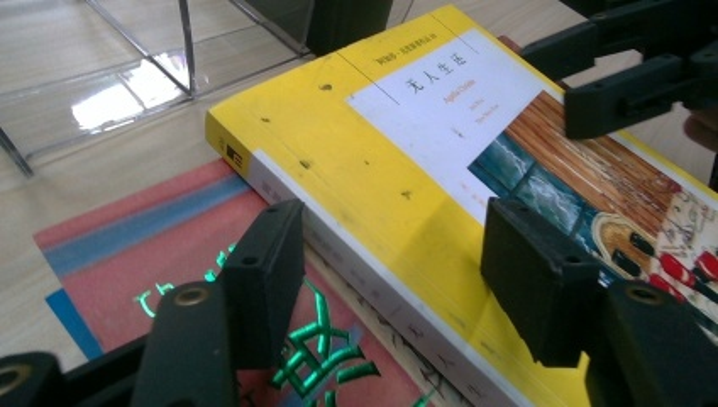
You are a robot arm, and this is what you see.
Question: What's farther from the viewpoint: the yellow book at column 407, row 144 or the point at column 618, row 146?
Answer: The point at column 618, row 146

